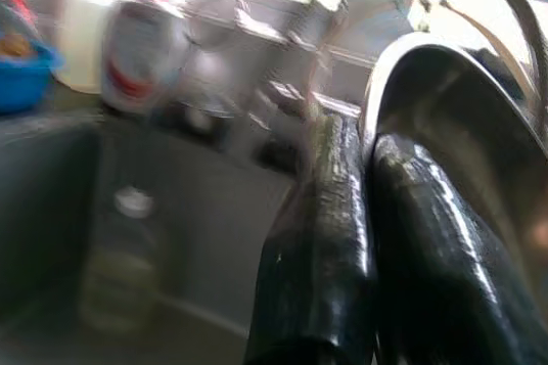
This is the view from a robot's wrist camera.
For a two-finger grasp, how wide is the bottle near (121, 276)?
7.2 centimeters
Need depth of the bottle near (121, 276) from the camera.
45.5 centimeters
